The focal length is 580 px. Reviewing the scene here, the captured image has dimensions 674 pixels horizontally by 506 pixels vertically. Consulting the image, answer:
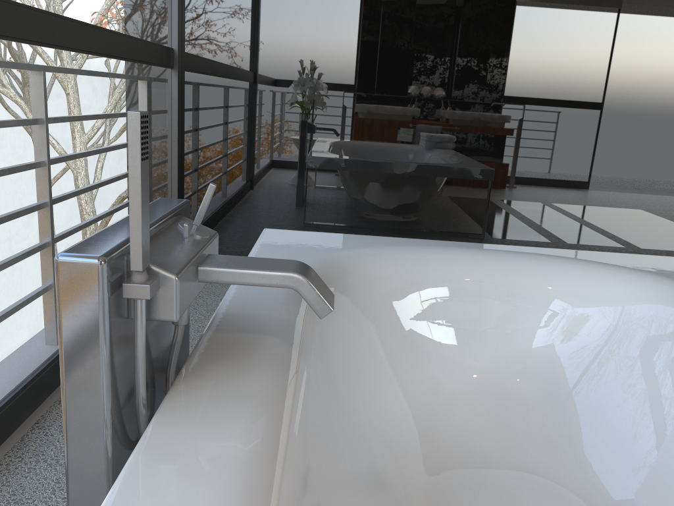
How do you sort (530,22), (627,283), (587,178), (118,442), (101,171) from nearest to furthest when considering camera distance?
(118,442) → (627,283) → (530,22) → (587,178) → (101,171)

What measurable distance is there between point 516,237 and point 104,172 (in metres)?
2.28

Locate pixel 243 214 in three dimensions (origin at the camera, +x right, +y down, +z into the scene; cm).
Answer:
(-48, -17, 300)

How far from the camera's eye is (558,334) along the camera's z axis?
163 cm

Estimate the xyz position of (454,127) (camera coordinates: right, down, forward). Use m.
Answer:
(0.58, -0.59, 2.89)

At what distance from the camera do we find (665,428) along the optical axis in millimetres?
1376

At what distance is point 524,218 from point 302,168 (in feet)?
3.83

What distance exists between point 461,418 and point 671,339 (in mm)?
564

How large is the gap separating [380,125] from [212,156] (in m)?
0.85

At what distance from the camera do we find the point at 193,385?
0.83m

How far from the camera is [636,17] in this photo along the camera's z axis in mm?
2754

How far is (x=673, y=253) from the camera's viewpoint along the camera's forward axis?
3.04 metres

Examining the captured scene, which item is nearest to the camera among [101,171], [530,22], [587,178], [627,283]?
[627,283]

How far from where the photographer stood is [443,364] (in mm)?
1633

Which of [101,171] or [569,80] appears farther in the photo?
[101,171]

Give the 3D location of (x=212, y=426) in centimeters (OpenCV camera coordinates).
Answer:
(-16, 22, 73)

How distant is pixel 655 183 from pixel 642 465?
2.00 metres

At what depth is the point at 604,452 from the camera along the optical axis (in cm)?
145

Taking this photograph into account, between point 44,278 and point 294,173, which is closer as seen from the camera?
point 294,173

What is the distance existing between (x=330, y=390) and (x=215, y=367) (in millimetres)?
360

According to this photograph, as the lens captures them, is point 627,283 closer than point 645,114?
Yes

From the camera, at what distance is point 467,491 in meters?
1.39

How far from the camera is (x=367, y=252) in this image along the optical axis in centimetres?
164
